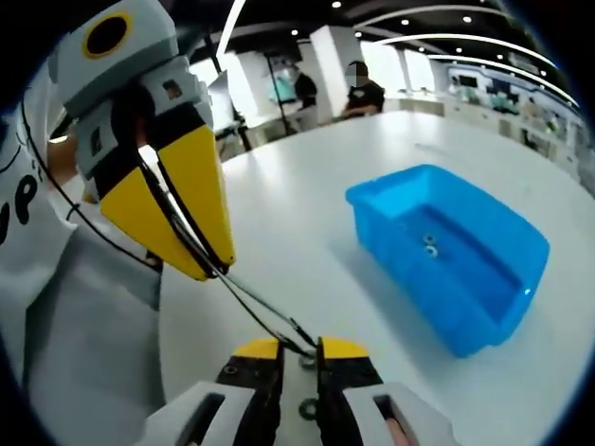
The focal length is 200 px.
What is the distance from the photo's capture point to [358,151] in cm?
41.7

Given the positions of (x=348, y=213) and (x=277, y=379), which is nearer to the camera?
(x=277, y=379)

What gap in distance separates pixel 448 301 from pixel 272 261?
6.52 inches

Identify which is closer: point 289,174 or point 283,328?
point 283,328

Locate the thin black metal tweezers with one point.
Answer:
(264, 304)

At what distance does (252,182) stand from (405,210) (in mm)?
310

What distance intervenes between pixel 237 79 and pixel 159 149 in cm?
390.4

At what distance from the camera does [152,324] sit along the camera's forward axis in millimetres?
172

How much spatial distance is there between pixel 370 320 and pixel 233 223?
0.759 ft

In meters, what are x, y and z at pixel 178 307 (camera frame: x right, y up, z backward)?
(-0.133, -0.091, -0.181)

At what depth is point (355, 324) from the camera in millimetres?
130

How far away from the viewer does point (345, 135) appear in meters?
0.56

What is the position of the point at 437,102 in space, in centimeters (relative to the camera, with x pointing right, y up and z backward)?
(185.6, 167.9, -185.7)

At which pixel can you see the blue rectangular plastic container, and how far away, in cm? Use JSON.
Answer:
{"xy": [421, 298], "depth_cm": 11.8}

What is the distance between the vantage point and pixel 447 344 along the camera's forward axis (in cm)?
9.0

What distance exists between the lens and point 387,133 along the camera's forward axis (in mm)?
507

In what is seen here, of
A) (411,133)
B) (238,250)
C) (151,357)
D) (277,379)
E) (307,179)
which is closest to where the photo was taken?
(277,379)

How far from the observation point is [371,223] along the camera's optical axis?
0.16m

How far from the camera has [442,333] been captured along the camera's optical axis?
96 millimetres
